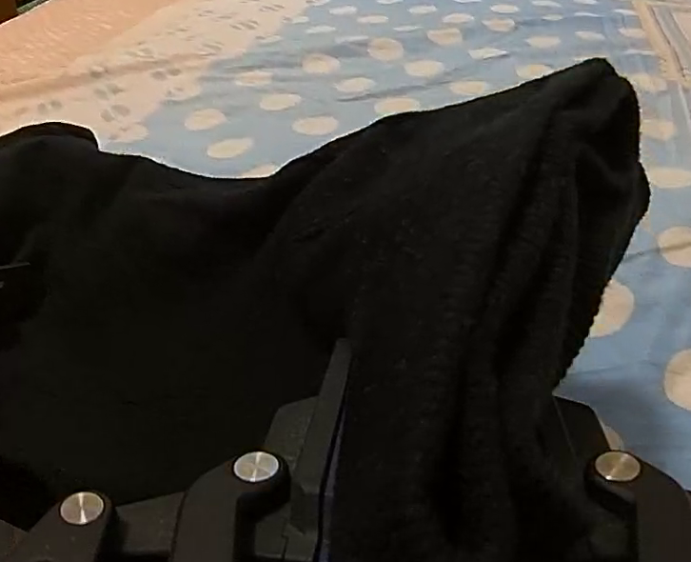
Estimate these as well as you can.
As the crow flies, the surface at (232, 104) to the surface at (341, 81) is 0.085 m.
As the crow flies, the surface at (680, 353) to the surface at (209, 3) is 0.693 m.
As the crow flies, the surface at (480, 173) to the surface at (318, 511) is 0.065 m.
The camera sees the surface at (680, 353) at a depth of 0.196 m.
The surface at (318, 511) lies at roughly 0.075 m from the camera.
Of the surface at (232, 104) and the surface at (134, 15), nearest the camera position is the surface at (232, 104).
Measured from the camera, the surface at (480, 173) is 0.104 m away.
